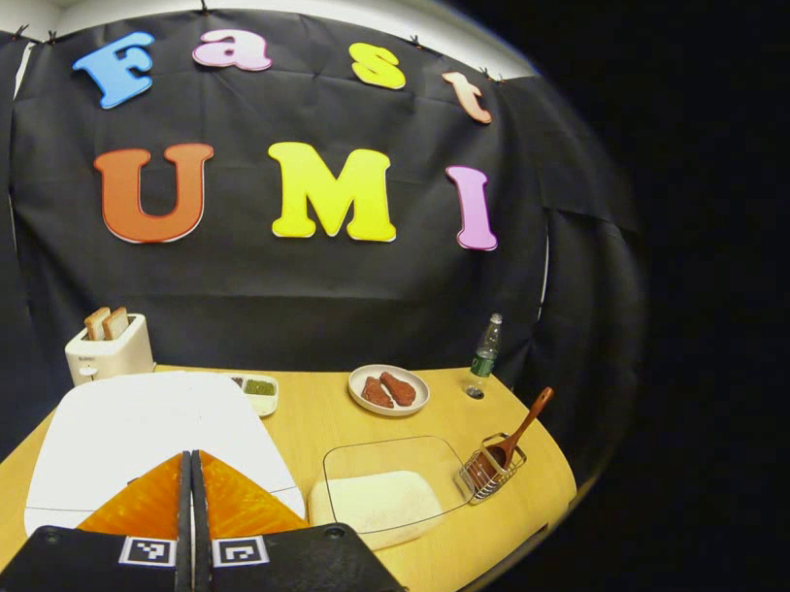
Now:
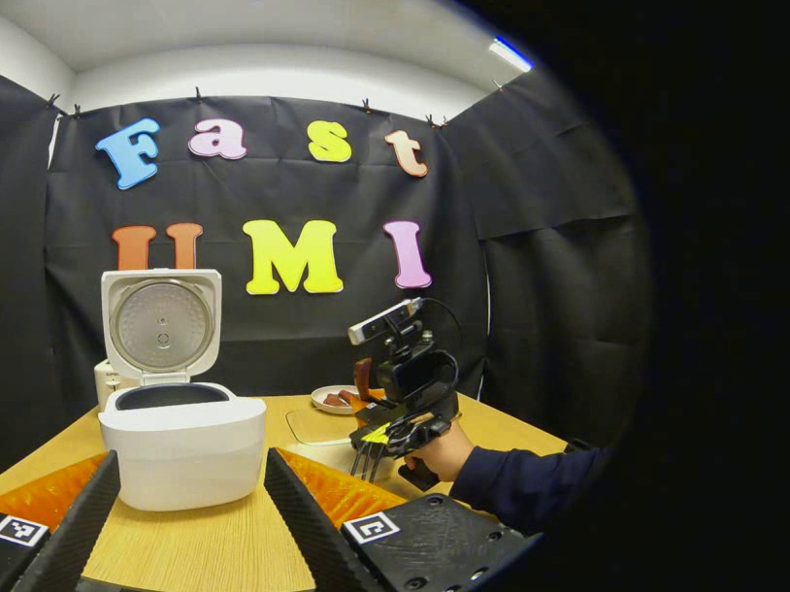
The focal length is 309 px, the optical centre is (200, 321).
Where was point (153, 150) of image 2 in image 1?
[146, 63]
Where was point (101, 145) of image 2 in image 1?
[79, 64]
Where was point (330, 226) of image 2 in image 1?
[382, 159]
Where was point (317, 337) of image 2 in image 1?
[360, 297]
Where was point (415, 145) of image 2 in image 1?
[476, 90]
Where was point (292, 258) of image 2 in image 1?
[333, 193]
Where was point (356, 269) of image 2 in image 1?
[411, 216]
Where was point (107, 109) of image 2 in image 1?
[88, 29]
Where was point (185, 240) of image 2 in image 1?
[190, 164]
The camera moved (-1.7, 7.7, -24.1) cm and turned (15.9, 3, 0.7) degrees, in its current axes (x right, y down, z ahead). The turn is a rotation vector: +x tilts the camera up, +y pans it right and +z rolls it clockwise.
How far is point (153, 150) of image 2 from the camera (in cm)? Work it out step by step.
Same point in image 1: (146, 63)
Lens distortion: too large to triangulate
Depth by eye ≈ 104.8 cm
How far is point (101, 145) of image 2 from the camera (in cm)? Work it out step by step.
Same point in image 1: (79, 64)
Lens distortion: too large to triangulate
Depth by eye ≈ 103.4 cm
